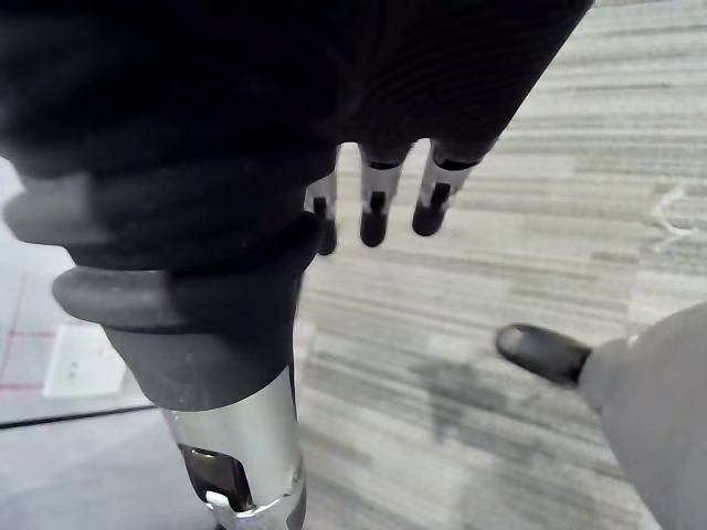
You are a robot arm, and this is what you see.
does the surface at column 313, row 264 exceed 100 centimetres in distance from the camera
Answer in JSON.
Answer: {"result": false}
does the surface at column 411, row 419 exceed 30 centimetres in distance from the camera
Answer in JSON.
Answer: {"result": true}
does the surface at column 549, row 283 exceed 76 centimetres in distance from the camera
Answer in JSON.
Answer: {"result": false}
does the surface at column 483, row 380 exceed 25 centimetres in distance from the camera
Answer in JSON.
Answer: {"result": true}
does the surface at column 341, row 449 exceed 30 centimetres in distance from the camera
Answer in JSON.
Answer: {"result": true}
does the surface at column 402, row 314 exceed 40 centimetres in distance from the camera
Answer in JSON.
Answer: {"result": true}
